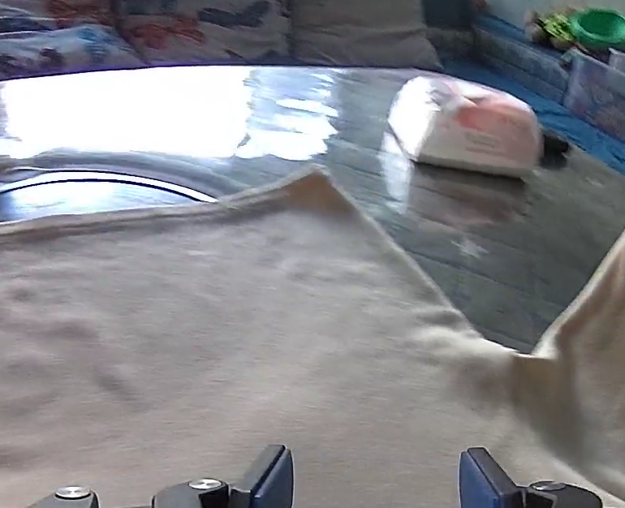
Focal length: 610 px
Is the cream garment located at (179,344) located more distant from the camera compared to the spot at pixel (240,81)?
No.
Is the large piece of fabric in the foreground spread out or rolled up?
It is spread out.
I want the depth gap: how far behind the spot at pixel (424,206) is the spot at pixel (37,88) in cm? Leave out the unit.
7.5
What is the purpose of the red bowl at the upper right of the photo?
The bowl-like object there is green.
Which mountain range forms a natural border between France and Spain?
The Pyrenees form a natural border between France and Spain.
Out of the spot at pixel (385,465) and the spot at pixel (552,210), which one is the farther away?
spot at pixel (552,210)
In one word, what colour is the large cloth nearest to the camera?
Beige
